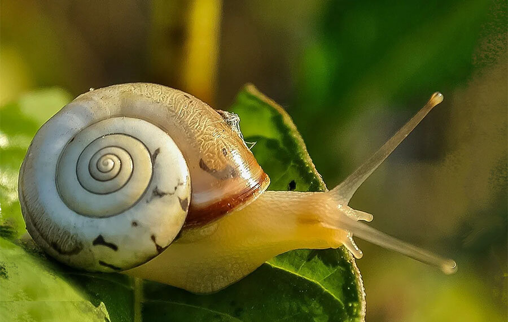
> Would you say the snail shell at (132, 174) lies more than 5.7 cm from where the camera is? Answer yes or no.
No
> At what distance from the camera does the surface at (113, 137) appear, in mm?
Approx. 46 mm
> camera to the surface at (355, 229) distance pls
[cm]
Approx. 4.9 cm
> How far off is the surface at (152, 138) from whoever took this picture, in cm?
Approx. 4.6 cm
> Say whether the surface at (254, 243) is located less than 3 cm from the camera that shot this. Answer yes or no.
No
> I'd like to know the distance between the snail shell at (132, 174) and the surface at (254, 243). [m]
Approx. 0.009 m
